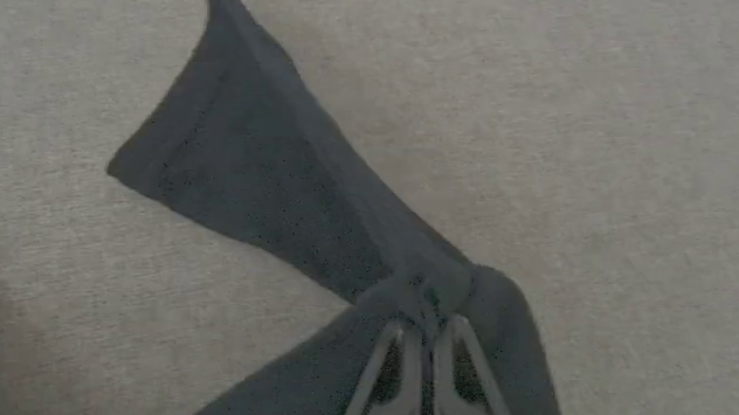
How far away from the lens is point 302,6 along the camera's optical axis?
0.286m

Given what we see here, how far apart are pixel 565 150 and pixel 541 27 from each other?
0.070 m

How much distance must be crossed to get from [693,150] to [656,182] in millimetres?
29

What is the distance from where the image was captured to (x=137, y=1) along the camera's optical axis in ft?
0.947

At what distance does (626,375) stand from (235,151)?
0.177 meters

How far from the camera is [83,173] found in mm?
245

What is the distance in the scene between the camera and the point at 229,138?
242 mm

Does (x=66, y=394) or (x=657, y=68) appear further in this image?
(x=657, y=68)

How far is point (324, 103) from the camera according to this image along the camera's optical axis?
0.258 meters

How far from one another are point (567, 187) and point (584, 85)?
5.7 cm

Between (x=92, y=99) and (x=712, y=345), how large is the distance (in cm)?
27.8

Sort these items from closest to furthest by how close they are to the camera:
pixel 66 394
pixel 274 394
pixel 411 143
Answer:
pixel 274 394 → pixel 66 394 → pixel 411 143

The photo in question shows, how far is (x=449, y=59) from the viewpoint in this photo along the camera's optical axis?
27.1 cm

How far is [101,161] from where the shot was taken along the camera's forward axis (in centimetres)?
24.7

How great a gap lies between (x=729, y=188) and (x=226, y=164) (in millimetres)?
219

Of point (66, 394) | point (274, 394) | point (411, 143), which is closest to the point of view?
point (274, 394)

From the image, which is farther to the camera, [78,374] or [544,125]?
[544,125]

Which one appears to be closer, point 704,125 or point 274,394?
point 274,394

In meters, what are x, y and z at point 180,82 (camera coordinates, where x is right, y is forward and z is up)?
(-0.079, 0.257, 0.052)

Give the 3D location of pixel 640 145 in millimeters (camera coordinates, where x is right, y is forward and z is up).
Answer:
(124, 256, 29)

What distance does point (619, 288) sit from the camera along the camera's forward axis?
22.4cm

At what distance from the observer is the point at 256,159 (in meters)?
0.236

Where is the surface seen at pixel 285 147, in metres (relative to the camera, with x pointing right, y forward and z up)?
(-0.032, 0.233, 0.023)
